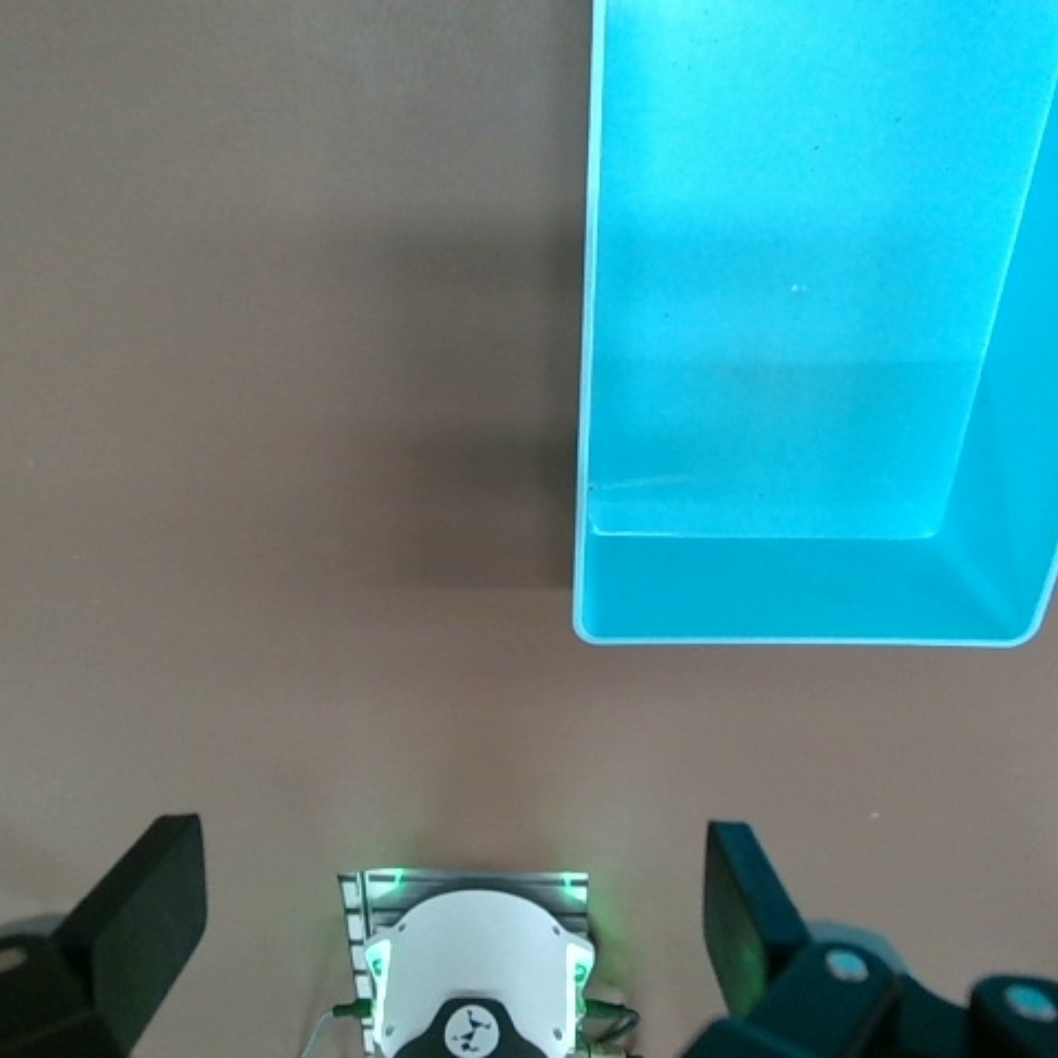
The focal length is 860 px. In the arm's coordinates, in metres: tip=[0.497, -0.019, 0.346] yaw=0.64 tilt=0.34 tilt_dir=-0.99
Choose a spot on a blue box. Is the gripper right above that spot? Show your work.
Blue box: at (882, 221)
Where the gripper would land: (503, 364)
Error right in the picture ≈ 0.199 m
Error up in the picture ≈ 0.076 m
Picture right, in the arm's axes = (cos(yaw), sin(yaw)) = (cos(0.64), sin(0.64)) = (0.802, 0.597)
Picture up, in the arm's axes = (-sin(yaw), cos(yaw)) = (-0.597, 0.802)
Move = error right * picture right + error up * picture up = 0.199 * (0.802, 0.597) + 0.076 * (-0.597, 0.802) = (0.114, 0.180) m
Goal = tip + move = (0.497, -0.019) + (0.114, 0.180) = (0.611, 0.161) m
Distance to move = sqrt(0.114^2 + 0.180^2) = 0.213 m
Lined up (within 0.02 m)? 0.213 >= 0.02, so no
